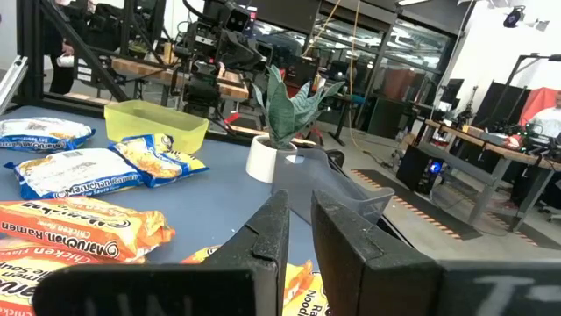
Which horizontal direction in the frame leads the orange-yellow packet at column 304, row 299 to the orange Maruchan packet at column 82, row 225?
Left
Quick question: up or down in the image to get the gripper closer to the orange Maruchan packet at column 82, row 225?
Down
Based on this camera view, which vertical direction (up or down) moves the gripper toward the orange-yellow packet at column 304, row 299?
Down
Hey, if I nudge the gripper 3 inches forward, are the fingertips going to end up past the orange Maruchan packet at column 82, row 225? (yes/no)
No
